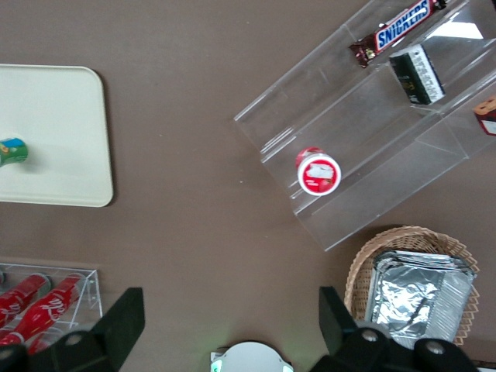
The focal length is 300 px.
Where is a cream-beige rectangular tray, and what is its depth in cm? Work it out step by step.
Location: (52, 105)
Edge pixels: (56, 66), (56, 204)
Apparent size = 204 - 66 = 138 px
True size ≈ 27.1 cm
Distance from the camera = focal length · true size / apparent size = 300 · 27.1 / 138 = 58.9 cm
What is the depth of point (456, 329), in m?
0.54
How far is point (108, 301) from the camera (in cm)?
67.7
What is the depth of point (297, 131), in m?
0.54
